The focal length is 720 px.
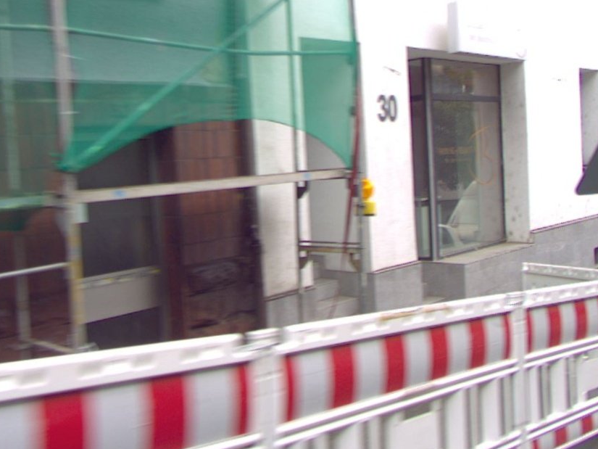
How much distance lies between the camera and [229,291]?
6765 mm

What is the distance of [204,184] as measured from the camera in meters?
5.43

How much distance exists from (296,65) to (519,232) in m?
5.98

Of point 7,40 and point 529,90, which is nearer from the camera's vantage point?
point 7,40

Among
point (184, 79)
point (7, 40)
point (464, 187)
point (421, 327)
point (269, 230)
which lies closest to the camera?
point (7, 40)

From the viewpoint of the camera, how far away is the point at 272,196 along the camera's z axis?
285 inches

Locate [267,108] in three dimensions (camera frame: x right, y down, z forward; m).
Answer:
(-0.32, -1.09, 7.09)

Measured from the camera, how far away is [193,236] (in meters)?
6.45

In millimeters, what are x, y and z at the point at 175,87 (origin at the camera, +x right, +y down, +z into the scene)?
(-921, -988, 5300)

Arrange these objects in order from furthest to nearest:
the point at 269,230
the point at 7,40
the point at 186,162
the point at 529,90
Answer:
1. the point at 529,90
2. the point at 269,230
3. the point at 186,162
4. the point at 7,40

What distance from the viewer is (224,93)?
547cm

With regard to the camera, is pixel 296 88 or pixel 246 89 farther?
pixel 296 88

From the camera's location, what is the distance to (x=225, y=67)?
6864 mm

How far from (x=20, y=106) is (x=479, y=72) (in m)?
8.08

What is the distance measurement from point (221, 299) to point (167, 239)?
751 millimetres

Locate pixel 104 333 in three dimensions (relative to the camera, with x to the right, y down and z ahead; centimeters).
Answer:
(-218, 118, 790)

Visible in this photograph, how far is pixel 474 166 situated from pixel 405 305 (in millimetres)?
4170

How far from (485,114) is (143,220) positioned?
702cm

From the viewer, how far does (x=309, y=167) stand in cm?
742

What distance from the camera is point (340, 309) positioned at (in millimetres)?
8423

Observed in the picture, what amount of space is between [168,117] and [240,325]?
212 centimetres

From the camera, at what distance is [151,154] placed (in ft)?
21.1

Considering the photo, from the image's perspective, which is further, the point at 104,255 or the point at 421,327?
the point at 421,327
